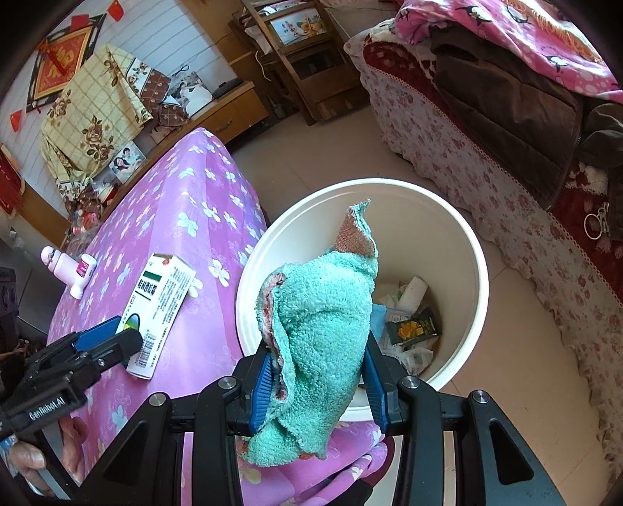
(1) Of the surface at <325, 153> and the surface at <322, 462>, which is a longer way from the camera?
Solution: surface at <325, 153>
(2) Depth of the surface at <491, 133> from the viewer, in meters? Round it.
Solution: 0.23
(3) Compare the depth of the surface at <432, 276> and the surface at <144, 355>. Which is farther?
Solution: surface at <432, 276>
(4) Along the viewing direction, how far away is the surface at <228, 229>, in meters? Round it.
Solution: 0.38
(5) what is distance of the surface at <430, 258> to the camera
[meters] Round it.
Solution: 0.30
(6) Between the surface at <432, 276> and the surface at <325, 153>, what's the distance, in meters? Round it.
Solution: 0.85
